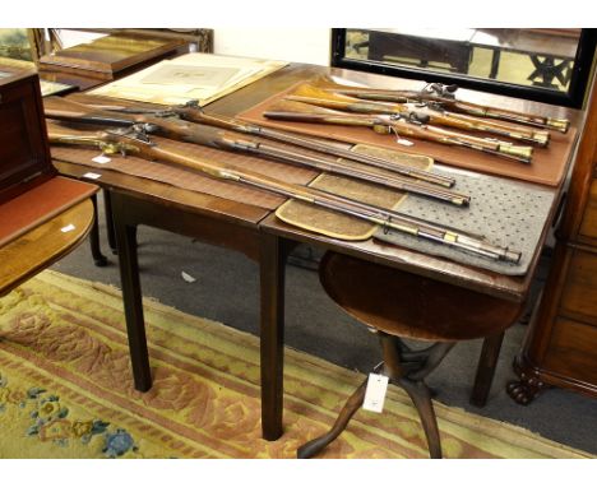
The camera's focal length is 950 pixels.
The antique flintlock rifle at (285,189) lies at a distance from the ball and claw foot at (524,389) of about 1.04 m.
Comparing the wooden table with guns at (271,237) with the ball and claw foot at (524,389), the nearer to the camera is the wooden table with guns.
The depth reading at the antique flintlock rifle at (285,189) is 2.31 m.
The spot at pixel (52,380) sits 2.91 m from the camera.
